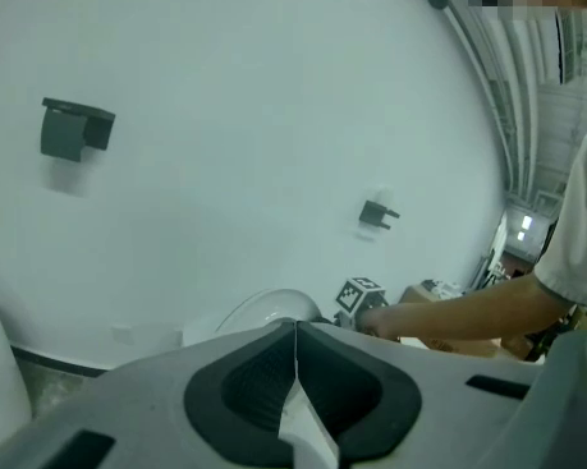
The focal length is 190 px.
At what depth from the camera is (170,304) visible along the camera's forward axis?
61.4 cm

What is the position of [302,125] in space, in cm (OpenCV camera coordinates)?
(3.2, -36.9, 60.2)

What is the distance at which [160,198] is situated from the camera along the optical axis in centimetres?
49.2

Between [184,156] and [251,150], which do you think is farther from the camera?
[251,150]

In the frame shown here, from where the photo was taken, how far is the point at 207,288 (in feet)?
2.169

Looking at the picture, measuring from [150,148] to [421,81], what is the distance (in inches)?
50.39

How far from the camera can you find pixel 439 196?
1.180 m

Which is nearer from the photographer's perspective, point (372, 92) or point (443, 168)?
point (372, 92)

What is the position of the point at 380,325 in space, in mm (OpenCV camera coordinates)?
(163, 172, 331)

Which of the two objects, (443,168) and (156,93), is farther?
(443,168)

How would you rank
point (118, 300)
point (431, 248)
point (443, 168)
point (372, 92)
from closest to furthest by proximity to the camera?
point (118, 300) < point (372, 92) < point (443, 168) < point (431, 248)

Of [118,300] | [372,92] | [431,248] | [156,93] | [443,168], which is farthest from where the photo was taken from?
[431,248]

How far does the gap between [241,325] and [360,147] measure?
0.763 m

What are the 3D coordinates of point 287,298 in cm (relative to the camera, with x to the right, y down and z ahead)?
(-1.5, 15.4, 45.4)

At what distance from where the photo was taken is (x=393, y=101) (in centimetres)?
72.8

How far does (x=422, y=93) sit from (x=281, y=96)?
84.5cm

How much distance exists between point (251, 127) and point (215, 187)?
8.48 inches

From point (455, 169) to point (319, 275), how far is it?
1356mm

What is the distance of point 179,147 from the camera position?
1.531ft

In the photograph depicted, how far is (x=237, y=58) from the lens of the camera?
1.414 feet

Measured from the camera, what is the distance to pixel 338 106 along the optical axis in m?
0.629

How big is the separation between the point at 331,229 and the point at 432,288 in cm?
136.5

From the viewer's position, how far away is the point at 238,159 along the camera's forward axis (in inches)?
21.87
